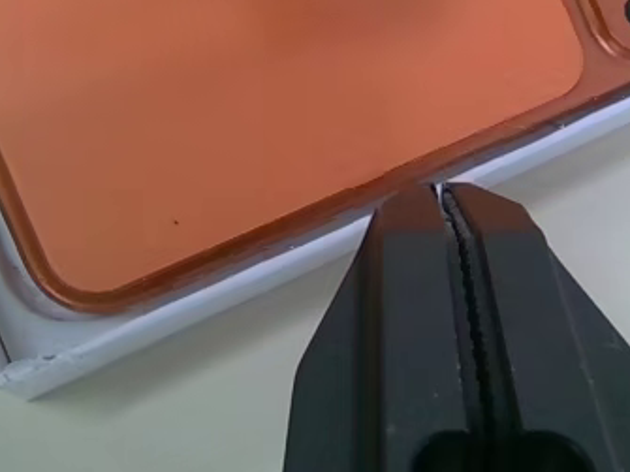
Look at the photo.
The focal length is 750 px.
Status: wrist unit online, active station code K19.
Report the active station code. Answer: K19
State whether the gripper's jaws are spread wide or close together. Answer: The jaws are close together, with only a narrow gap between them.
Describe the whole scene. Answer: A flat orange panel with rounded corners and a raised rim sits at an angle in a white edging, on a pale surface. Dark gripper jaws reach up from the bottom right, with their tips at the panel's lower edge.
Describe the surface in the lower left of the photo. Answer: It is a plain, smooth, pale off-white surface.
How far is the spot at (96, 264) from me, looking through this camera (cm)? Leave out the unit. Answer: 12
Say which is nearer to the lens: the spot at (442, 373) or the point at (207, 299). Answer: spot at (442, 373)
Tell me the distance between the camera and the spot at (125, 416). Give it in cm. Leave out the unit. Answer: 16
